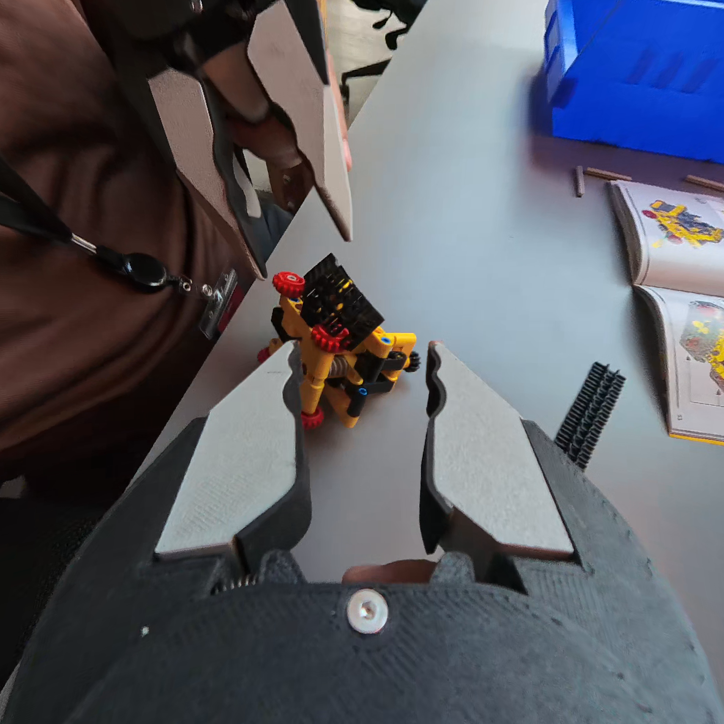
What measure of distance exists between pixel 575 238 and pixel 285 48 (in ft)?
0.81

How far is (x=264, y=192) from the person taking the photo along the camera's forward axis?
137.7 cm

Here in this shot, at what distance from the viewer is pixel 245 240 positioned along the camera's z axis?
0.559 feet

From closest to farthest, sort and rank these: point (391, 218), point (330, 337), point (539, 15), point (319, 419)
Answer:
point (330, 337) → point (319, 419) → point (391, 218) → point (539, 15)

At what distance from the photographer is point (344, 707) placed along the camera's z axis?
39 mm

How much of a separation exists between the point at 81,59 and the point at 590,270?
378 millimetres

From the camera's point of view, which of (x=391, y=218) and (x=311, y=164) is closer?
(x=311, y=164)

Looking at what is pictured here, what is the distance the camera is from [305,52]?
0.16 metres

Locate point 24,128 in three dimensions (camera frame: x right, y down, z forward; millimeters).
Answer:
(-196, -135, 207)

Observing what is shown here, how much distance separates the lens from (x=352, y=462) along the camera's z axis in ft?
0.62

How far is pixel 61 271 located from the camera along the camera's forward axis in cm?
22.9

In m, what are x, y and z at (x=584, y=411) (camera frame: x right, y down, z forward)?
(0.138, 0.031, 0.209)

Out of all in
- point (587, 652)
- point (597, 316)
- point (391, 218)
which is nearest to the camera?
point (587, 652)

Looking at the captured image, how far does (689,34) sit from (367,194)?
10.26 inches

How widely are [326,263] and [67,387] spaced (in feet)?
0.68

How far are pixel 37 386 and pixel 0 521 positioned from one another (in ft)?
0.28

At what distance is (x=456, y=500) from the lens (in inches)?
2.72

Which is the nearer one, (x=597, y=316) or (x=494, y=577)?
(x=494, y=577)

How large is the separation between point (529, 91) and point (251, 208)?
1.211ft

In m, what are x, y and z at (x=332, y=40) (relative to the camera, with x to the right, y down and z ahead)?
(-0.157, -1.768, 1.966)

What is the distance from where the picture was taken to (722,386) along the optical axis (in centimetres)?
21.1

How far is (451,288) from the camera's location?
0.25m
